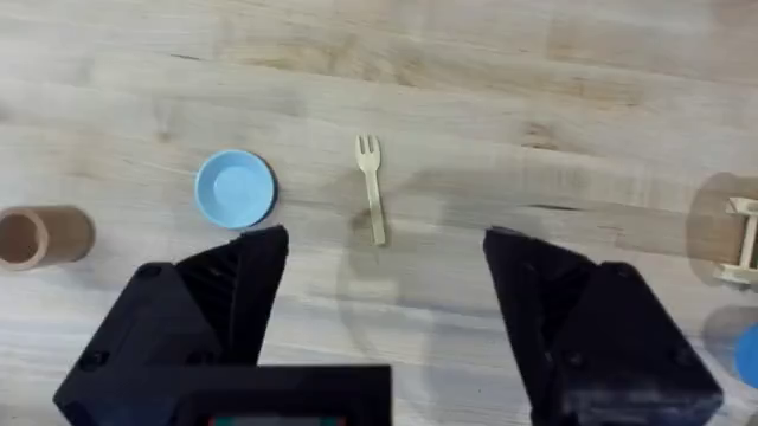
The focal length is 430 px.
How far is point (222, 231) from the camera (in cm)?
44.4
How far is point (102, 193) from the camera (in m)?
0.442
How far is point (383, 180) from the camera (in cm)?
44.3
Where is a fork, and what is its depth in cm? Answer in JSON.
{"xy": [370, 188], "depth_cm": 43.9}
